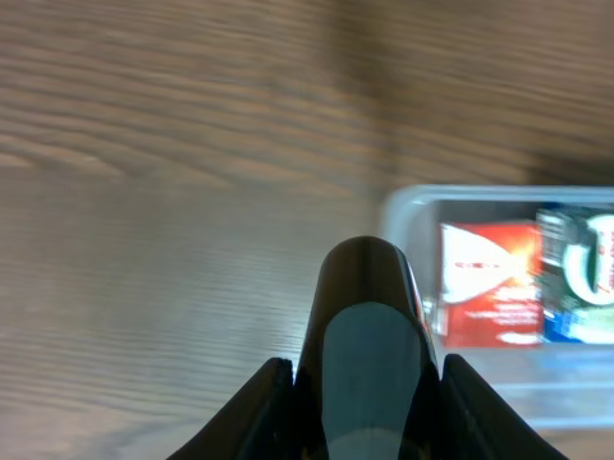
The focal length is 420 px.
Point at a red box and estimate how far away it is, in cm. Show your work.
Location: (493, 251)
Endpoints: (491, 224), (491, 346)
Size in the image = 346 - 224 = 122 px
Actual size ≈ 8.5 cm
Distance = focal length × actual size / size in the image = 420 × 8.5 / 122 = 29.3 cm
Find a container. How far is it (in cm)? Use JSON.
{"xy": [574, 385], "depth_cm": 33.8}
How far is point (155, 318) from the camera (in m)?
0.30
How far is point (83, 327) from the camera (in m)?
0.30
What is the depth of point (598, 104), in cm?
30.1
